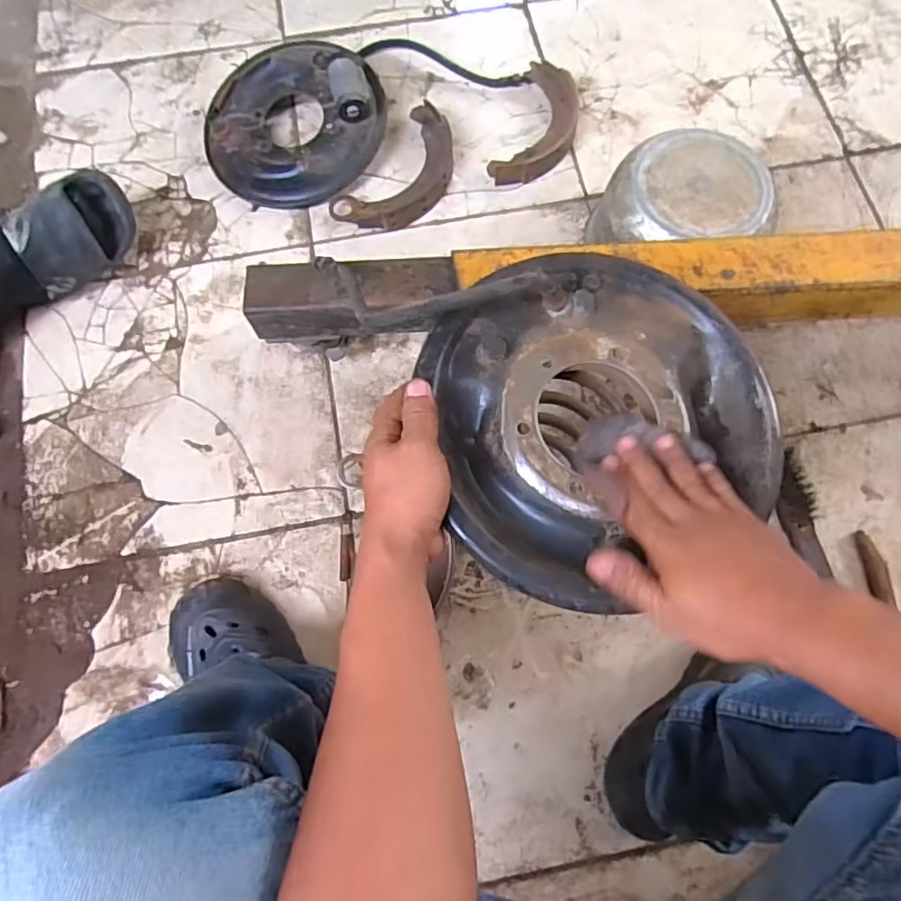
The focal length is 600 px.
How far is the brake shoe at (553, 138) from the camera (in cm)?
90.8
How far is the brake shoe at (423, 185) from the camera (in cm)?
88.8
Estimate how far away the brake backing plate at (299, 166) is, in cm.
88.8
